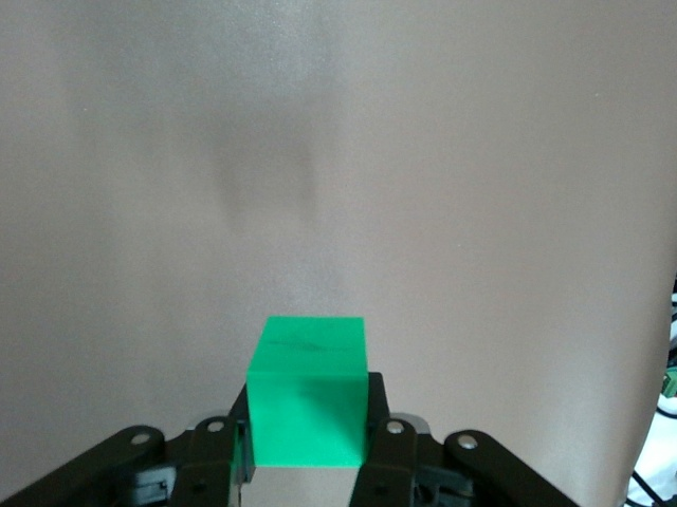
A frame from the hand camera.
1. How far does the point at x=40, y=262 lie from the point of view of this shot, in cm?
23.2 cm
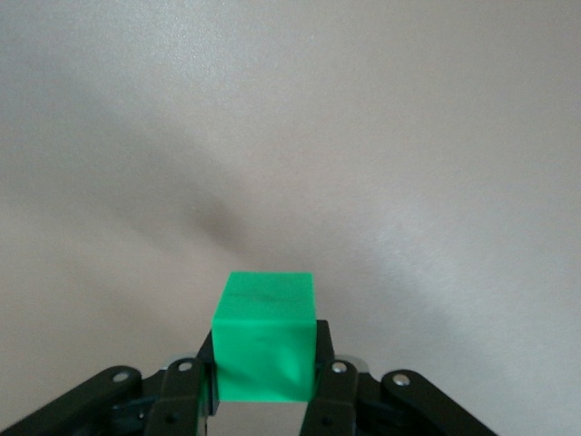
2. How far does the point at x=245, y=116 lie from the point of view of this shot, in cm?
21.2 cm
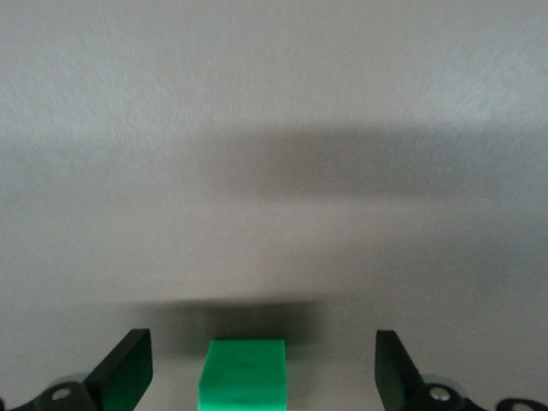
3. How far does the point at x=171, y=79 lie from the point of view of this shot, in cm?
15.4 cm
